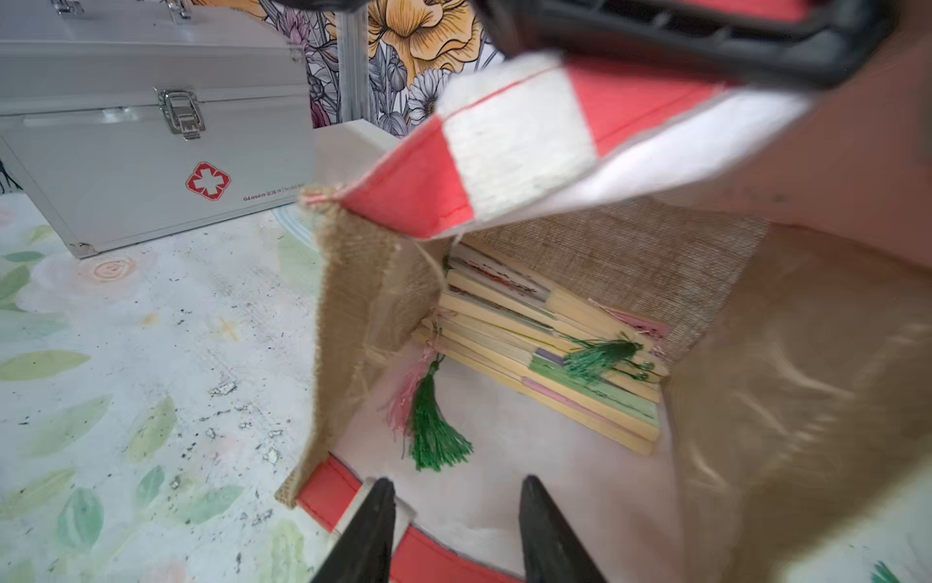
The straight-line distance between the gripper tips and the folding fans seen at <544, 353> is 220 mm.
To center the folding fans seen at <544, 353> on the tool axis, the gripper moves 78 mm right and 85 mm down.
